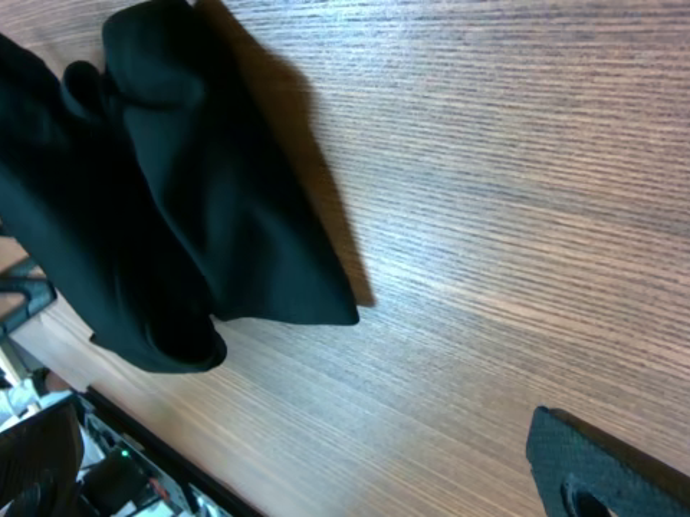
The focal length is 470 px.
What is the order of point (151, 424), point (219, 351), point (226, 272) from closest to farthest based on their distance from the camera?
point (226, 272) → point (219, 351) → point (151, 424)

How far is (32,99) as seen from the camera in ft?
0.671

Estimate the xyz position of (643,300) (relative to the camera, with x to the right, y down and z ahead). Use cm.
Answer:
(9.3, 1.3, 15.1)

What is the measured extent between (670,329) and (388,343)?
11.4 centimetres

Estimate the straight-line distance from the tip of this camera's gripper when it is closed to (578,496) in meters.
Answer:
0.049

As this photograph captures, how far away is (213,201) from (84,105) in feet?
0.257

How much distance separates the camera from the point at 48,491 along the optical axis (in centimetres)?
7.9

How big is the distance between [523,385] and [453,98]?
0.387 ft

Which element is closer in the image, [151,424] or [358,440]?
[358,440]

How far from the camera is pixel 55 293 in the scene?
0.783 feet

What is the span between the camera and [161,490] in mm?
544

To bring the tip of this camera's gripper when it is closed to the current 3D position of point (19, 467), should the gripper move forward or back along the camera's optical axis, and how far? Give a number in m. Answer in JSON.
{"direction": "back", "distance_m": 0.024}

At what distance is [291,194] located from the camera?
0.195 m

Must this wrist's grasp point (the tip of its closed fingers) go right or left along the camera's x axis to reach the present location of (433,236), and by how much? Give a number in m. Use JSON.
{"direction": "right", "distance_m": 0.040}

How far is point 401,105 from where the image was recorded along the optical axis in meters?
0.163

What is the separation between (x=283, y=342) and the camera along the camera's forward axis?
0.285 metres

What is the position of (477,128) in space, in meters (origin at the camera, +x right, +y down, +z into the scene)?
(0.043, -0.042, 0.153)

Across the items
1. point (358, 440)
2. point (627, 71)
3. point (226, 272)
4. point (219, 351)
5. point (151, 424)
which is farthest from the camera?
point (151, 424)

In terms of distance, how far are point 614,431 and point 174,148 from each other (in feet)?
0.651

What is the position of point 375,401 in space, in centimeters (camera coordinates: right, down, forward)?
(1.7, 7.9, 25.9)

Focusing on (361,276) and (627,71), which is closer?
(627,71)

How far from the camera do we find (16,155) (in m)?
0.183

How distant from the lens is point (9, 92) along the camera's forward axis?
20.5cm

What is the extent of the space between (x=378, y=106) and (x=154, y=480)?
550 mm

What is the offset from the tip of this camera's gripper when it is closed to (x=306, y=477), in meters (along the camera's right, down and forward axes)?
(-0.024, 0.136, 0.266)

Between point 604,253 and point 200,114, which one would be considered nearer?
point 604,253

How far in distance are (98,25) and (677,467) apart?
324 mm
